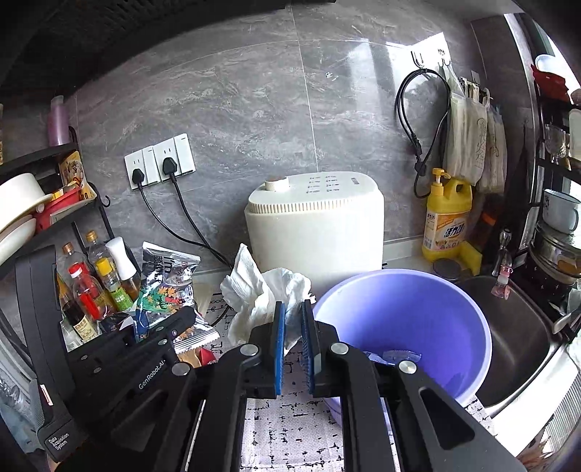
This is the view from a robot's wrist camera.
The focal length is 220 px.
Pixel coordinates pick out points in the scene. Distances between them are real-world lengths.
Q: Measure how far pixel 244,112 and pixel 410,297 are from each other.
A: 44.3 cm
Q: Please verify whether the lens is less than 10 cm from pixel 410,297. Yes or no?
A: no
Q: What's the 3D distance pixel 191,183 to pixel 199,232?
A: 11.6 cm
